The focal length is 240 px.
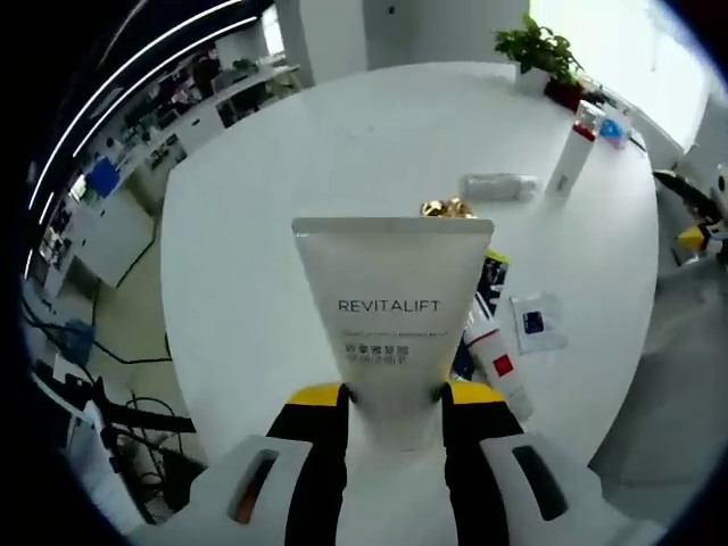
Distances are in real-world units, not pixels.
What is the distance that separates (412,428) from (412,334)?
67 millimetres

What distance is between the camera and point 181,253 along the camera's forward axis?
0.303 meters

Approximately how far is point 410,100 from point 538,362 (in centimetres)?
64.6

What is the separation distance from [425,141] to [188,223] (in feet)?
1.580

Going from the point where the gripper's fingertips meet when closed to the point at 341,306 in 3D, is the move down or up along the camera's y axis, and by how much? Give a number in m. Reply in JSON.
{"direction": "up", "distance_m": 0.042}

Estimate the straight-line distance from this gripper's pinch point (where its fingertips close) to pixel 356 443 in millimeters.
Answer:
106

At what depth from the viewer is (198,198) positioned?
377 millimetres

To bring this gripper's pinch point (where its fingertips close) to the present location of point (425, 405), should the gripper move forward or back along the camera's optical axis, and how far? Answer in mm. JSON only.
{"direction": "back", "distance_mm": 22}

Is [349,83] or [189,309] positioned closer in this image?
[189,309]

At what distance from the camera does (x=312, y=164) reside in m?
0.371

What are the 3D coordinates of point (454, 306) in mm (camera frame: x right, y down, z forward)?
(22, 8, 76)

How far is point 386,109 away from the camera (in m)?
0.478

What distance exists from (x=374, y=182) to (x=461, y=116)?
32.6 centimetres

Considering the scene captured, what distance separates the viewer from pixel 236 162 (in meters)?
0.426

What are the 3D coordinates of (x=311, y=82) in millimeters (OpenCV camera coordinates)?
(-796, -2054, 1775)

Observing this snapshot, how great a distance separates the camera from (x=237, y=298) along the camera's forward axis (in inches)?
9.89

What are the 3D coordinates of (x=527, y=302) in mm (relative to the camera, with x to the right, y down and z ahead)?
(148, 23, 225)

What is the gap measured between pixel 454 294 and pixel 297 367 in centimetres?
19.1

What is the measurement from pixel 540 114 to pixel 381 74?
0.628 meters

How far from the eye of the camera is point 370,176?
1.105ft

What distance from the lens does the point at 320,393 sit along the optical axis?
0.094m

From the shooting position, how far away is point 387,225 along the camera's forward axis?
0.211 feet

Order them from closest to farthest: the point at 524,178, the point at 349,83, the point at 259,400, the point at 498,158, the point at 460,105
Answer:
the point at 259,400 < the point at 524,178 < the point at 498,158 < the point at 460,105 < the point at 349,83

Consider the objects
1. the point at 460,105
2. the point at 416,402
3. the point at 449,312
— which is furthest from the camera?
the point at 460,105

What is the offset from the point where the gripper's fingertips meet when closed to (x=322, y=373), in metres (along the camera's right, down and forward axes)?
(-0.058, 0.036, 0.082)

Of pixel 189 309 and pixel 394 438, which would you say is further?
pixel 189 309
